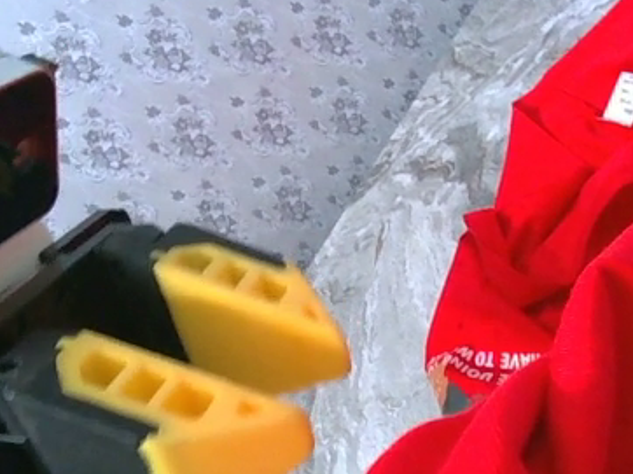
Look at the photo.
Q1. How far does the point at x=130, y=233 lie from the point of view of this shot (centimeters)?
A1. The distance from the camera to the point at x=130, y=233 is 22.0 cm.

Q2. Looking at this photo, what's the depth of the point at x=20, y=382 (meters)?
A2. From the viewpoint of this photo, the point at x=20, y=382 is 0.161 m away.

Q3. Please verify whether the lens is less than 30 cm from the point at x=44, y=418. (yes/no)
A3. Yes

